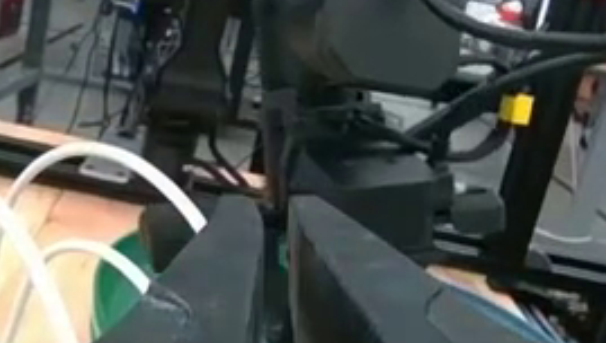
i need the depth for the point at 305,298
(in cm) 9.2
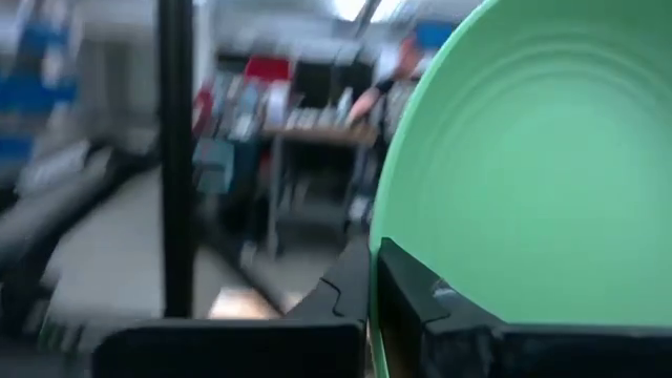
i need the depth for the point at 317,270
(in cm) 228.5
